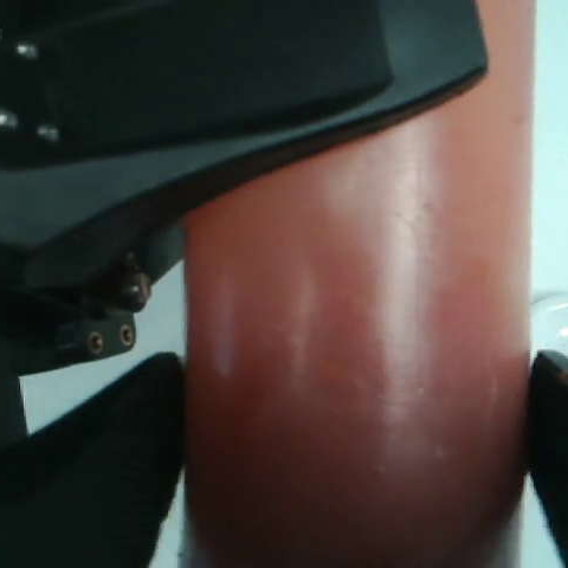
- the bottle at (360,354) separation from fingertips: 0.045 m
